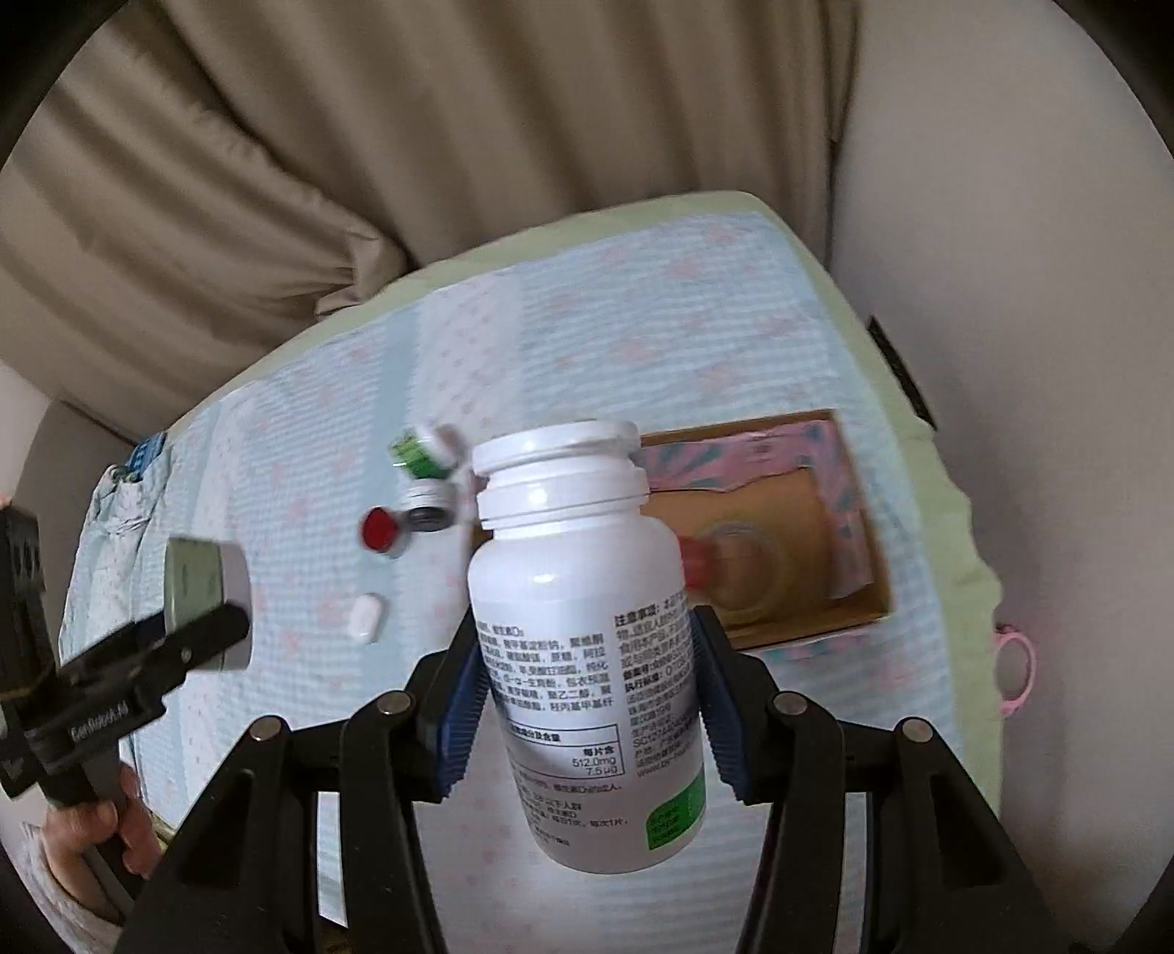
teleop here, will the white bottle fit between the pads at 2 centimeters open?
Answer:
No.
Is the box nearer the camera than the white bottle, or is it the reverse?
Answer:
The white bottle.
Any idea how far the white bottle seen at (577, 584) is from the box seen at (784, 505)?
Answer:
35.7 centimeters.
